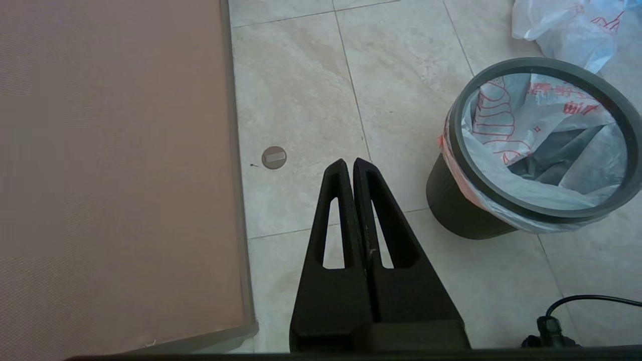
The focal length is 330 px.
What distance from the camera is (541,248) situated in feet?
2.19

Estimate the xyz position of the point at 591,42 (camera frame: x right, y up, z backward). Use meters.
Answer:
(0.599, 0.315, -0.717)

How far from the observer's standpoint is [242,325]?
58.1 cm

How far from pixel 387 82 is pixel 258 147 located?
1.193 ft

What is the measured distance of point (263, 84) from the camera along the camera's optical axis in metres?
0.83

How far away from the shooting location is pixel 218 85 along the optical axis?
71.1 cm

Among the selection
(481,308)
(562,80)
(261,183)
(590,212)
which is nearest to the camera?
(590,212)

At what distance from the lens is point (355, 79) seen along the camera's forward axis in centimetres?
83.1

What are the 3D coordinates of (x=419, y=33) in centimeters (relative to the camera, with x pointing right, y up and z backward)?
(26.5, 40.7, -87.7)

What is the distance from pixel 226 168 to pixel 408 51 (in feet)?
1.84

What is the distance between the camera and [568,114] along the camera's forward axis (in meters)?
0.50

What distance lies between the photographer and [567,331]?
618 millimetres

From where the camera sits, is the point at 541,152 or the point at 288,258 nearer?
the point at 541,152

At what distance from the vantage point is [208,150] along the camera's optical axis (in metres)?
0.59

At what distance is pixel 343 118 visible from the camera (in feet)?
2.60

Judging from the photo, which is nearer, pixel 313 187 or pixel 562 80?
pixel 562 80

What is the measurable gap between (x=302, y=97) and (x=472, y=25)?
50.9 cm

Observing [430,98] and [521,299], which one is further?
[430,98]

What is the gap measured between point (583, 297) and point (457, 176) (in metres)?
0.41

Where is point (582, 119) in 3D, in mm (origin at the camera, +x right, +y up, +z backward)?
(399, 100, -494)

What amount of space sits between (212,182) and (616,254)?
2.664 feet

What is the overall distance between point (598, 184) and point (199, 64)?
2.239 feet

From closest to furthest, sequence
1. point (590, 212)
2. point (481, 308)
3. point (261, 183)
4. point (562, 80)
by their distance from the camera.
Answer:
point (590, 212), point (562, 80), point (481, 308), point (261, 183)
